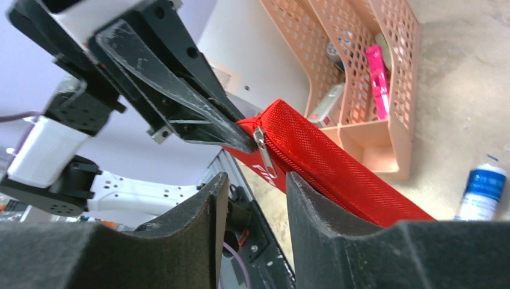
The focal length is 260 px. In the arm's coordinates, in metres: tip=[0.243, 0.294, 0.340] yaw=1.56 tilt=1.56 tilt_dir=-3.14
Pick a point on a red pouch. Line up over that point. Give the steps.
Red pouch: pixel (298, 150)
Spot straight below the gripper: (441, 270)
Offset right in the picture ≈ 0.020 m (as if seen from straight overhead; perspective puts the point's pixel left of the landing spot)
Offset up in the picture ≈ 0.015 m
Picture right, in the arm's axes = (cos(yaw), sin(yaw)) = (cos(1.56), sin(1.56)) = (0.011, 1.000)
Picture up, in the arm's axes = (-sin(yaw), cos(yaw)) = (-1.000, 0.011)
Move = offset right × picture right + offset up × picture up = 0.020 × (0.011, 1.000) + 0.015 × (-1.000, 0.011) = (-0.015, 0.020) m
New position = tip + move = (0.243, 0.294) + (-0.015, 0.020) = (0.228, 0.314) m
Distance to move = √((-0.015)² + 0.020²) = 0.025 m
Lined up to begin with (within 0.02 m)? 0.025 ≥ 0.02, so no
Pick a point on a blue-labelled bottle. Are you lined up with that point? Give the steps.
Blue-labelled bottle: pixel (488, 176)
Spot straight below the gripper: (441, 270)
Offset right in the picture ≈ 0.094 m
Offset up in the picture ≈ 0.085 m
Picture right, in the arm's axes = (cos(yaw), sin(yaw)) = (cos(1.56), sin(1.56)) = (0.011, 1.000)
Picture up, in the arm's axes = (-sin(yaw), cos(yaw)) = (-1.000, 0.011)
Move = offset right × picture right + offset up × picture up = 0.094 × (0.011, 1.000) + 0.085 × (-1.000, 0.011) = (-0.084, 0.095) m
New position = tip + move = (0.243, 0.294) + (-0.084, 0.095) = (0.159, 0.389) m
Distance to move = √((-0.084)² + 0.095²) = 0.127 m
Lined up (within 0.02 m)? 0.127 ≥ 0.02, so no
